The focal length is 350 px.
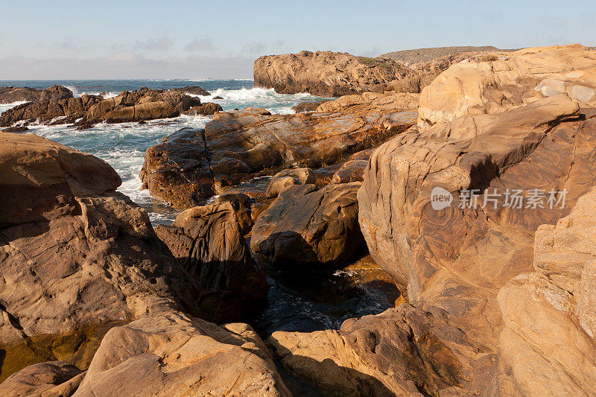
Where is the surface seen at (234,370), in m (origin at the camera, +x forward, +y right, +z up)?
(2.87, -0.52, -1.41)

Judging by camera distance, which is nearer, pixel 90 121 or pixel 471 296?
pixel 471 296

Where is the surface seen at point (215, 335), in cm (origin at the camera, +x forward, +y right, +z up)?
(400, -94, -157)

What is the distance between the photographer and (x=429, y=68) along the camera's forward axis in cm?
6438

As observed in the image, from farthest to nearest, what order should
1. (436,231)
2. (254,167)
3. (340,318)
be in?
(254,167), (340,318), (436,231)

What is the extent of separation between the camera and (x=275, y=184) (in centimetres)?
1410

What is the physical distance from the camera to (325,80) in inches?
2451

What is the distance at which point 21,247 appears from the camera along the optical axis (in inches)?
189

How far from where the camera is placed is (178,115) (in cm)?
3850

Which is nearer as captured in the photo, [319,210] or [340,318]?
[340,318]

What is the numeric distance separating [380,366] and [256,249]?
6743 millimetres

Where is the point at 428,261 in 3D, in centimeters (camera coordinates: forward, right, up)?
(665, 248, -120)

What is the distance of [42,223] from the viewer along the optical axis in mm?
5051

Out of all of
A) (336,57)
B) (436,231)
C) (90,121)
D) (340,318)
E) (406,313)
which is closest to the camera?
(406,313)

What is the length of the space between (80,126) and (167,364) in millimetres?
37488

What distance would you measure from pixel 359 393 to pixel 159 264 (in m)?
3.58

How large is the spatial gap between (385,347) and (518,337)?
1580mm

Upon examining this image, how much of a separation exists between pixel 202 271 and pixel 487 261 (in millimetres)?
5511

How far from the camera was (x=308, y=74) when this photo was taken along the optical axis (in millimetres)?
65125

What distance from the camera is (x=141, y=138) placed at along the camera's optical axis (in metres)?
29.5

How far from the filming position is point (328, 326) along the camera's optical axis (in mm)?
7699

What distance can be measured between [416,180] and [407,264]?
2.05 metres

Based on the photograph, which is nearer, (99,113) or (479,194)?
(479,194)
